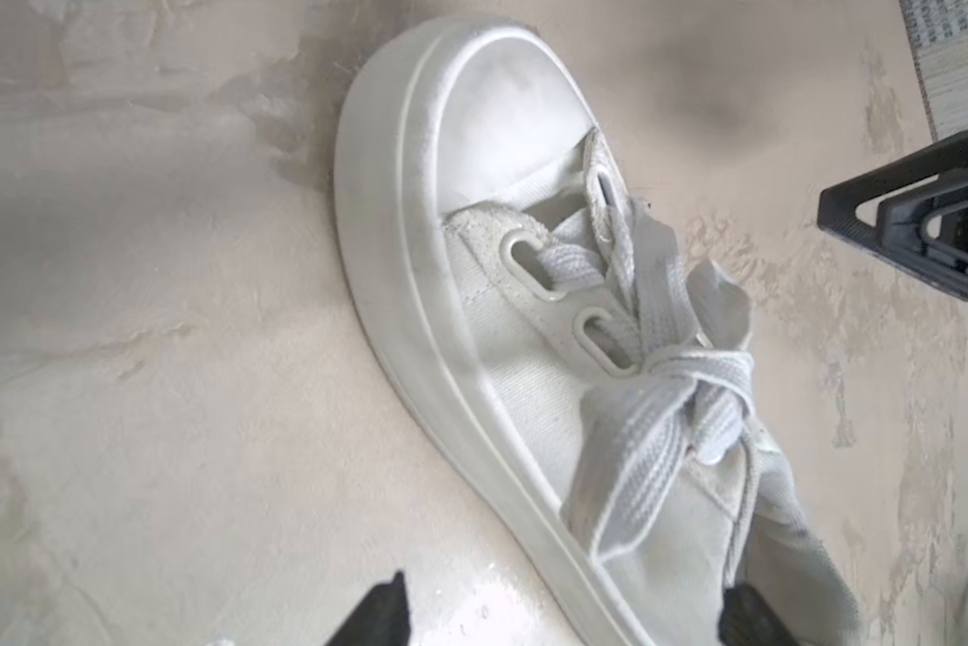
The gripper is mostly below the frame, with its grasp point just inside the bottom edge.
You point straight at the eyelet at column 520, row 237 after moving 1 cm to the left and 2 cm up.
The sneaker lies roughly 9 cm from the fingertips.
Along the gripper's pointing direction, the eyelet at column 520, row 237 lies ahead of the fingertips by 10 cm.
